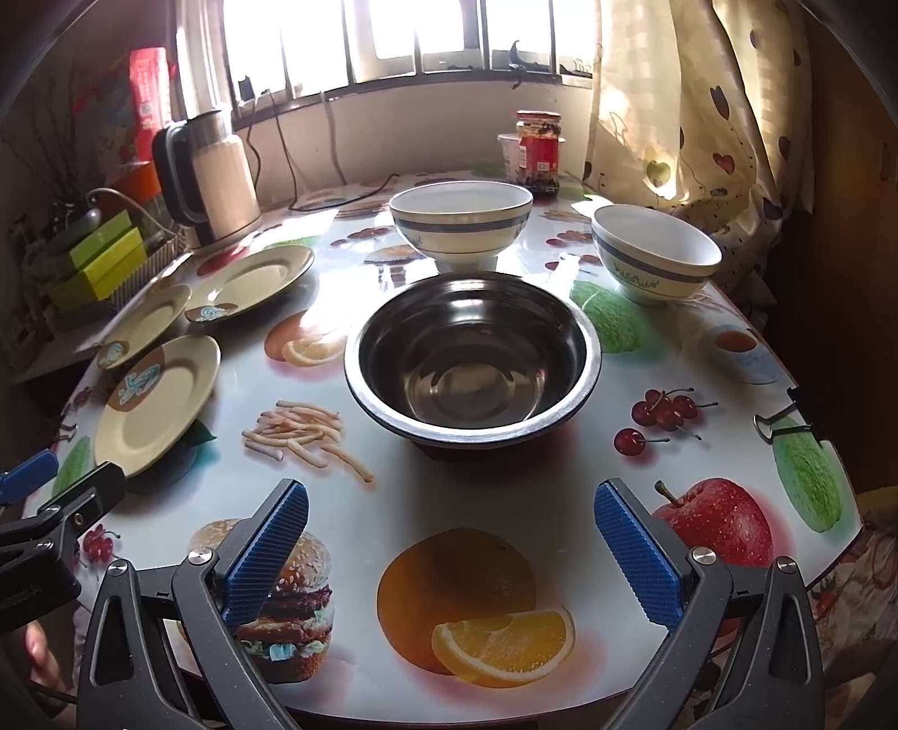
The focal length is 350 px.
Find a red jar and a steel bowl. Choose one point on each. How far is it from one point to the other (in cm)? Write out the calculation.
Red jar: at (539, 152), depth ≈ 39.5 cm
Steel bowl: at (473, 360), depth ≈ 20.6 cm
Gap across the image ≈ 32.8 cm
Depth gap = 39.5 − 20.6 = 18.9 cm
Distance = √(gap across the image² + depth gap²) = √(32.8² + 18.9²) = 37.9 cm
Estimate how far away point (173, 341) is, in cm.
24.3
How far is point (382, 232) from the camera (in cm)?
37.4
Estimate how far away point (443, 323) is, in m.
0.211
